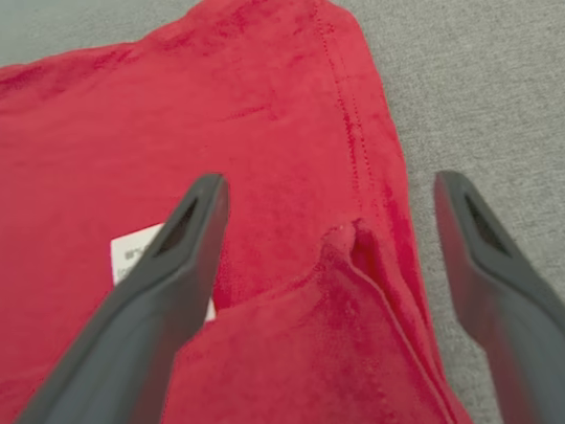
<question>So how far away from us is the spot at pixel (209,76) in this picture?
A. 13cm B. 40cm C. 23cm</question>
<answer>C</answer>
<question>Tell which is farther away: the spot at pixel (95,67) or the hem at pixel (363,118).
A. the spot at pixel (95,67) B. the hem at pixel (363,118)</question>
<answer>A</answer>
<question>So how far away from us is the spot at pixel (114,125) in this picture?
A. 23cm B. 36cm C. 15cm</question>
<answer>A</answer>
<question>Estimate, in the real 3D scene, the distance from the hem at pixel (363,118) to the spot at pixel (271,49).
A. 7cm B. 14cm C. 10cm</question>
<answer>A</answer>
